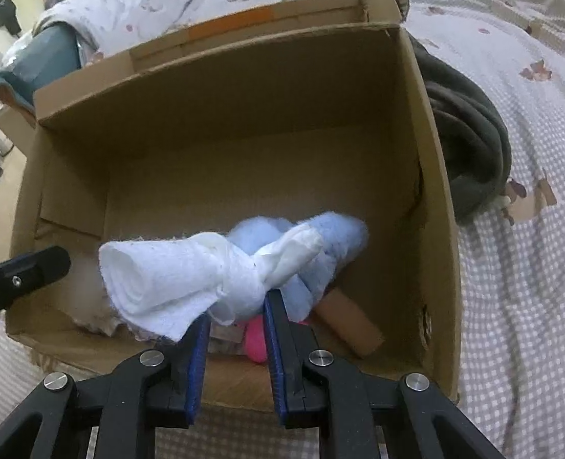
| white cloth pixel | column 190, row 279 |
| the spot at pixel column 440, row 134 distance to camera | 21.3 centimetres. |
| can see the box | Yes. |
